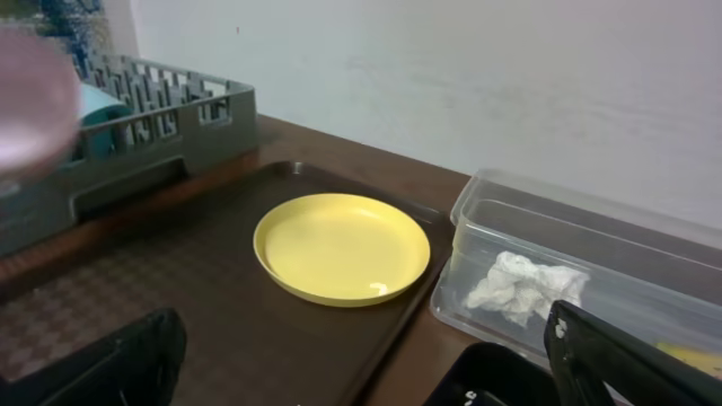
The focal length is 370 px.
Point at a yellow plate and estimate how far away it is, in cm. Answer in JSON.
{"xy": [342, 248], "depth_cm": 39.9}
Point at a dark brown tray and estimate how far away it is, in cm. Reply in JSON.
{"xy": [289, 351], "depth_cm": 28.5}
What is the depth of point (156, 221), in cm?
41.5
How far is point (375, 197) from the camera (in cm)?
50.0
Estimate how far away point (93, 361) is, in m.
0.07
